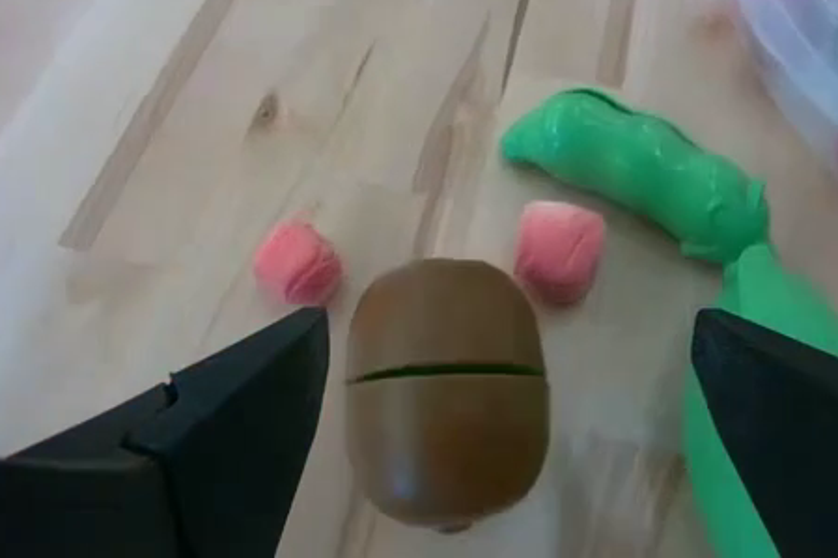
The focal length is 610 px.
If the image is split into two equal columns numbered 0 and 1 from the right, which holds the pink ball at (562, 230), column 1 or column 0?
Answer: column 0
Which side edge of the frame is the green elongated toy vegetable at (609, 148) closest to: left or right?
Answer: right
